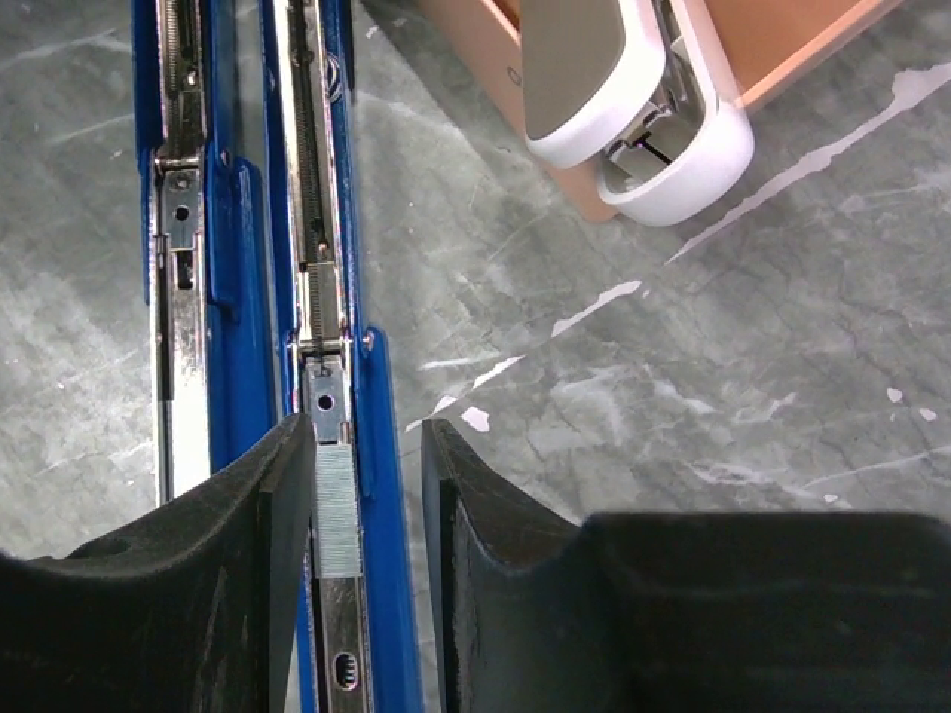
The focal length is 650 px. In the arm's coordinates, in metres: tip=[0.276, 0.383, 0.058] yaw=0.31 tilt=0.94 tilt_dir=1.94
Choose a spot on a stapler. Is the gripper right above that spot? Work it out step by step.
Stapler: pixel (632, 92)
Going straight down, the gripper lands at: (383, 426)
Gap right in the picture ≈ 0.050 m
Gap up in the picture ≈ 0.062 m
Picture right, in the arm's axes = (cos(yaw), sin(yaw)) = (cos(0.31), sin(0.31)) = (0.952, 0.305)
Picture up, in the arm's axes = (-sin(yaw), cos(yaw)) = (-0.305, 0.952)
Move = gap right × picture right + gap up × picture up = 0.050 × (0.952, 0.305) + 0.062 × (-0.305, 0.952) = (0.029, 0.074) m
New position = tip + move = (0.276, 0.383) + (0.029, 0.074) = (0.305, 0.457) m
Distance to move = √(0.029² + 0.074²) = 0.079 m
Lined up (within 0.02 m)? 0.079 ≥ 0.02, so no
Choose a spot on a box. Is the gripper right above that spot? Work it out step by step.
Box: pixel (780, 36)
Going straight down, the gripper lands at: (383, 426)
Gap right in the picture ≈ 0.102 m
Gap up in the picture ≈ 0.100 m
Picture right, in the arm's axes = (cos(yaw), sin(yaw)) = (cos(0.31), sin(0.31)) = (0.952, 0.305)
Picture up, in the arm's axes = (-sin(yaw), cos(yaw)) = (-0.305, 0.952)
Move = gap right × picture right + gap up × picture up = 0.102 × (0.952, 0.305) + 0.100 × (-0.305, 0.952) = (0.067, 0.126) m
New position = tip + move = (0.276, 0.383) + (0.067, 0.126) = (0.343, 0.509) m
Distance to move = √(0.067² + 0.126²) = 0.143 m
Lined up (within 0.02 m)? 0.143 ≥ 0.02, so no
